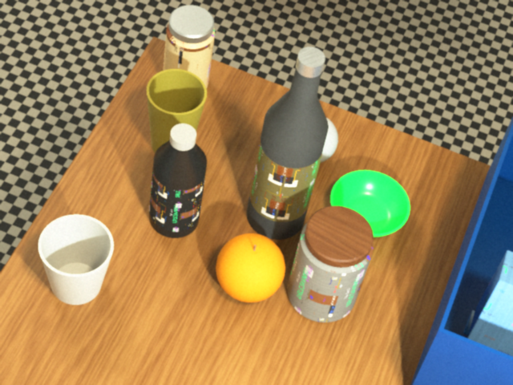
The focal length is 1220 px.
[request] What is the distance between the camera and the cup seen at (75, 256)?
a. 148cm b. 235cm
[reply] a
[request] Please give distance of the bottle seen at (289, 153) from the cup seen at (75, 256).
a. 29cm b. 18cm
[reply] a
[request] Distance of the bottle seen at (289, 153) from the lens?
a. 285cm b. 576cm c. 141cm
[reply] c
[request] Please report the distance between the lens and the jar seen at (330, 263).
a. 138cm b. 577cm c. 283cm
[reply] a
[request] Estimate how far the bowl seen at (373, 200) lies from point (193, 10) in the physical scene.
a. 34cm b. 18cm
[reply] a
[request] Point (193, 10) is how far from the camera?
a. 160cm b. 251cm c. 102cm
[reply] a
